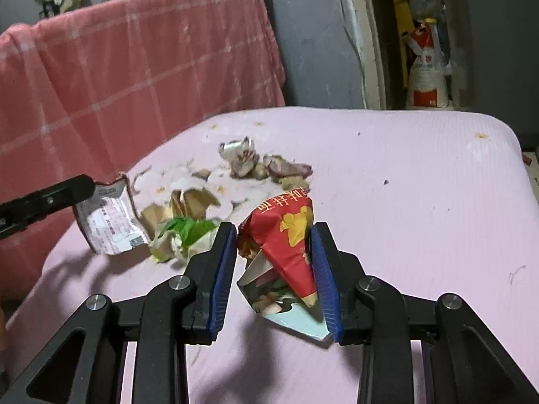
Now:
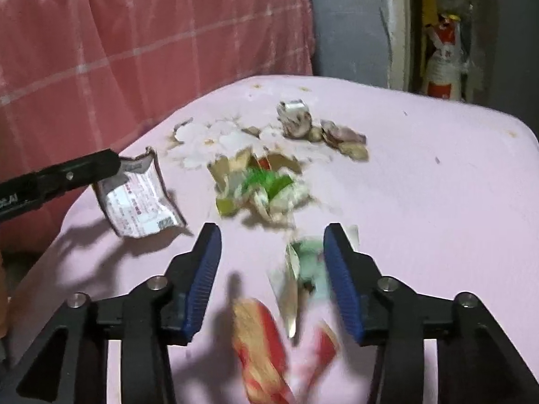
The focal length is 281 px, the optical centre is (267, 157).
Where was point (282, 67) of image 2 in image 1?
[252, 101]
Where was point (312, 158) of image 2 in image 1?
[249, 197]
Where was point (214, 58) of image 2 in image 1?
[175, 102]
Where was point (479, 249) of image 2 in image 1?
[424, 282]
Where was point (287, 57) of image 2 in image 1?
[254, 90]
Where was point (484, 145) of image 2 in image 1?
[446, 154]
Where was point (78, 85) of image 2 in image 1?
[43, 144]
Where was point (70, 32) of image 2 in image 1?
[31, 96]
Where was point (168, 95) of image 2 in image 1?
[132, 144]
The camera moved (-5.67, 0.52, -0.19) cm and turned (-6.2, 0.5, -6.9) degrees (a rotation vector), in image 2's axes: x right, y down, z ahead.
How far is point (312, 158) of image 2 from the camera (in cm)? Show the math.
Match in image 1: (249, 197)
Lens distortion: small
Without the rotation = (249, 197) rotated by (6.2, -0.5, 6.9) degrees = (244, 164)
Shift in x = 244 - 312 = -68 px
Pixels from centre = 244 - 267 = -23 px
Depth = (focal length * move right - pixels from centre * move ahead) / shift = (281 * (-5.67) - (-23) * (-0.19)) / (-68) = (-1593.27 - 4.37) / (-68) = -1597.64 / (-68) = 23.5 cm
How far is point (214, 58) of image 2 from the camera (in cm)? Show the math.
Match in image 1: (175, 102)
Lens distortion: too large to triangulate
Depth by eye ~ 44.6 cm
